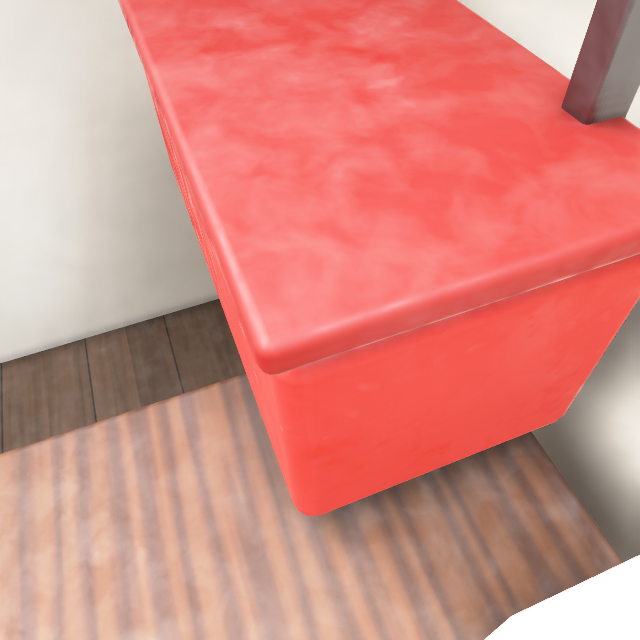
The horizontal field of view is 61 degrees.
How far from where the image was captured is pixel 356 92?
431mm

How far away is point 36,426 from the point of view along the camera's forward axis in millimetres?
1461

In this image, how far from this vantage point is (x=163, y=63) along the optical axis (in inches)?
18.58

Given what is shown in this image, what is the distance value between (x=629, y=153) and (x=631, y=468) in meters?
0.445

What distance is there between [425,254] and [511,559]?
1.139ft

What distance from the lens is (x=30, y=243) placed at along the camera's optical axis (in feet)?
4.433

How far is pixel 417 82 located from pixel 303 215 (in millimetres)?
185

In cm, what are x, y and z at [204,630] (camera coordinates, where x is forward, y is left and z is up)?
(47.7, 10.2, -27.3)

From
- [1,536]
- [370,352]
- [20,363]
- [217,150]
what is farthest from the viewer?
[20,363]

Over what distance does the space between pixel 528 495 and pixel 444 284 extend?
1.134ft

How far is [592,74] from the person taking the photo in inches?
14.66

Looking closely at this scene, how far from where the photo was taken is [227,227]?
332 millimetres

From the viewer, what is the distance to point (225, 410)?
0.617 meters

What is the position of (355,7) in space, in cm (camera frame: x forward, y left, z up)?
(53.6, -3.5, 30.9)

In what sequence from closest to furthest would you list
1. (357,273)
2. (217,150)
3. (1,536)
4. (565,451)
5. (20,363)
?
(357,273) → (217,150) → (1,536) → (565,451) → (20,363)

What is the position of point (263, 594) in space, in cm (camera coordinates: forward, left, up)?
(49.5, 5.2, -25.0)

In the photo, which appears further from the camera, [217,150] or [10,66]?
[10,66]

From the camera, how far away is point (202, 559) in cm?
51.5

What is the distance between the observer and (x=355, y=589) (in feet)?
1.624

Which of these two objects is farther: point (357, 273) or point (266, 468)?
point (266, 468)

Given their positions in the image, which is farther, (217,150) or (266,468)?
(266,468)

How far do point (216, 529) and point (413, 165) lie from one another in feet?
1.275

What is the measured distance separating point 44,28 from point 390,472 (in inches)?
41.76
